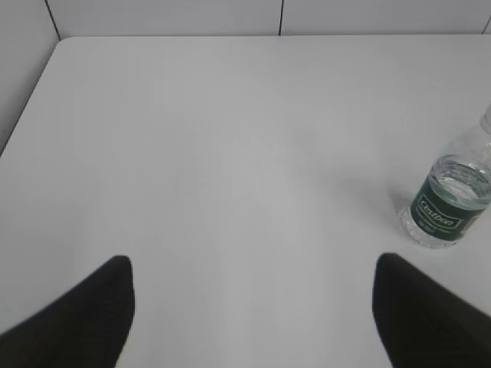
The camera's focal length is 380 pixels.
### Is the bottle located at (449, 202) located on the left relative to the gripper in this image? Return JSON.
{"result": false}

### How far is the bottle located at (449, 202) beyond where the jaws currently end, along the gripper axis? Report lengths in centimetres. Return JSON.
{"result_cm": 22.3}

